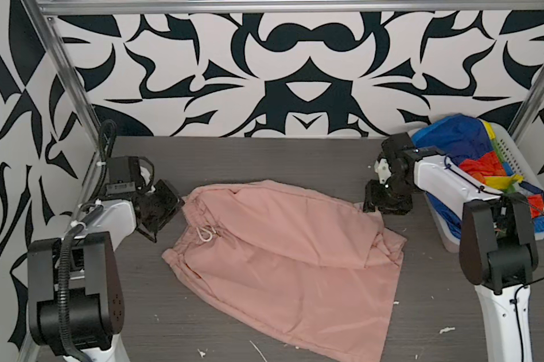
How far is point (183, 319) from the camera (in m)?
0.911
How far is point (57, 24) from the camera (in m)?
1.009
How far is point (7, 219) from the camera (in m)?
0.888
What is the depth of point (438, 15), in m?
1.015
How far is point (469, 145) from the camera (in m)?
1.108
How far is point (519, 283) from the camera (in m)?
0.641
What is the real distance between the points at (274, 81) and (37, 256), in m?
0.763
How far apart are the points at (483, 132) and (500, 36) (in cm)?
23.5
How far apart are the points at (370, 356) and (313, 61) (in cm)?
70.3
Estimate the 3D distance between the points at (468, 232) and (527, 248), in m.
0.091
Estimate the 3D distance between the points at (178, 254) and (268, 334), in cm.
26.9
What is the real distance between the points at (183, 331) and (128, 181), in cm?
33.3
